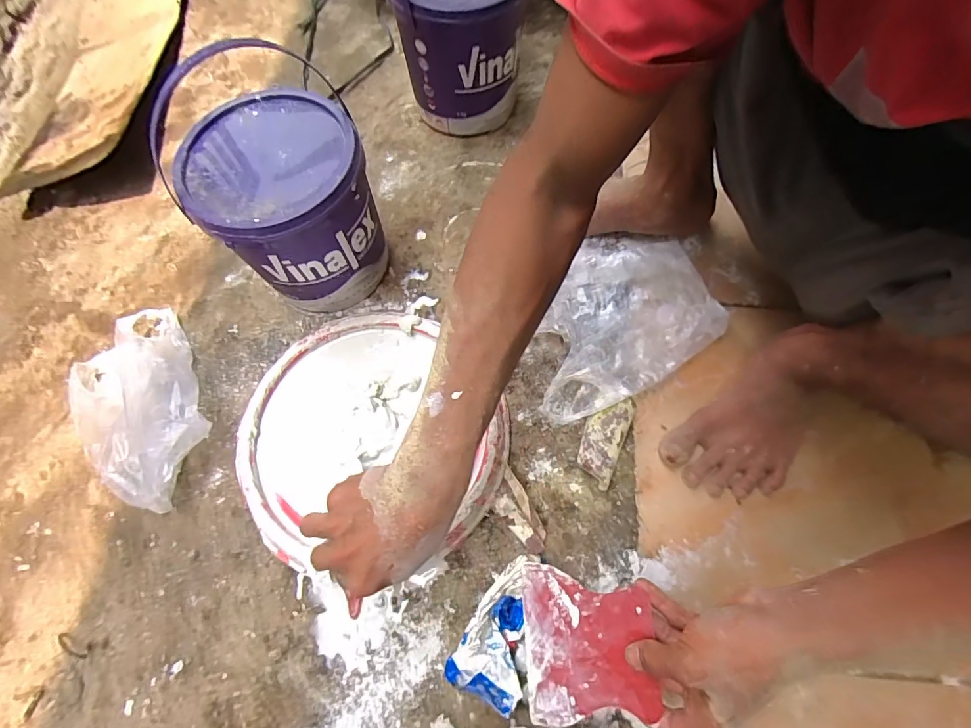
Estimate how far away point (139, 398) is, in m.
0.482
